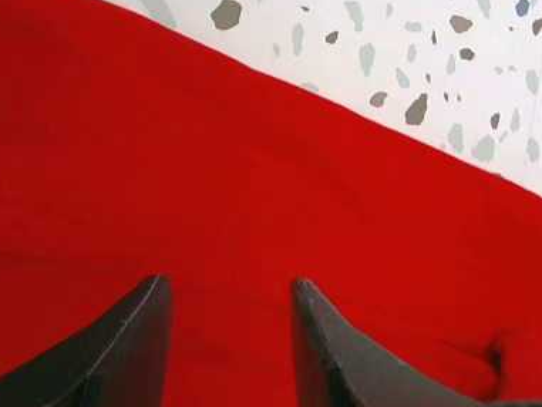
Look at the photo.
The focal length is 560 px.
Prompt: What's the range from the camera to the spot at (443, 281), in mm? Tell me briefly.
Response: Somewhere near 371mm.

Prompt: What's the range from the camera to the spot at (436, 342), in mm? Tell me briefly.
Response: 372mm from the camera.

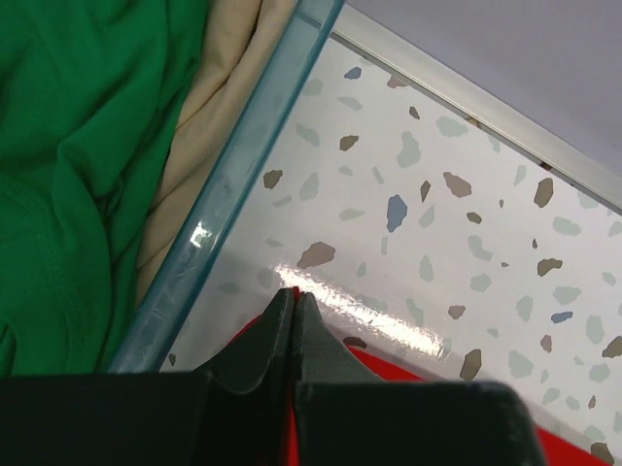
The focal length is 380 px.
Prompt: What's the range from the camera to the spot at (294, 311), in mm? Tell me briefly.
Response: Somewhere near 119mm.

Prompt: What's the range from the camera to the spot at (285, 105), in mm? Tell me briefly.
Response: 129mm from the camera.

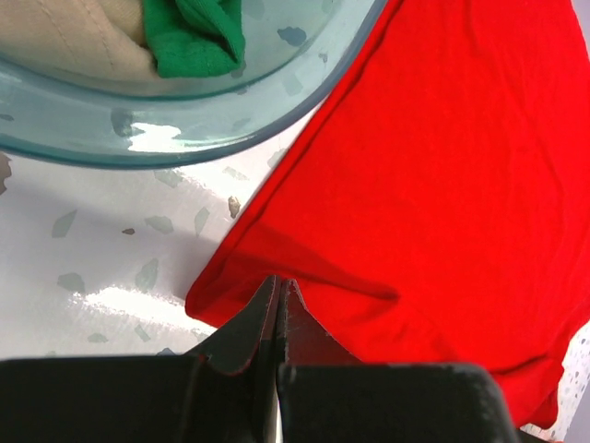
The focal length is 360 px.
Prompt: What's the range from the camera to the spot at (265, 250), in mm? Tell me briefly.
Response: Somewhere near 204mm.

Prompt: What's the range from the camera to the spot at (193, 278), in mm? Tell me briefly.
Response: 185mm from the camera.

